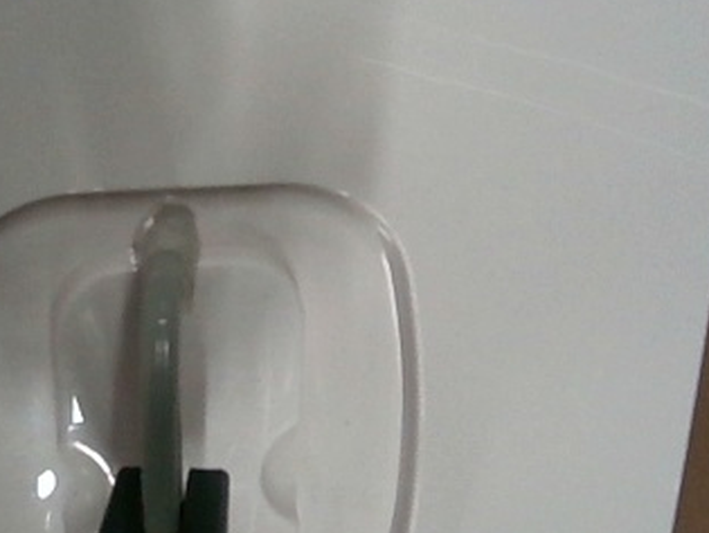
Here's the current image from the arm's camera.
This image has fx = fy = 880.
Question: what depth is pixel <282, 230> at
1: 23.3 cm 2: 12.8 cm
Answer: 1: 23.3 cm

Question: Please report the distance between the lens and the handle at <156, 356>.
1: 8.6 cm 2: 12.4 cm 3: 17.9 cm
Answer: 3: 17.9 cm

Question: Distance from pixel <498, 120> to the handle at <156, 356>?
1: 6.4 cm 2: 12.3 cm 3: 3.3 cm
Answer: 2: 12.3 cm

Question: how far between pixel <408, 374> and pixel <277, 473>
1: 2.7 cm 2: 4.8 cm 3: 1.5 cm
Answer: 2: 4.8 cm

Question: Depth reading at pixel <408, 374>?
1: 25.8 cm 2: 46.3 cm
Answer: 1: 25.8 cm

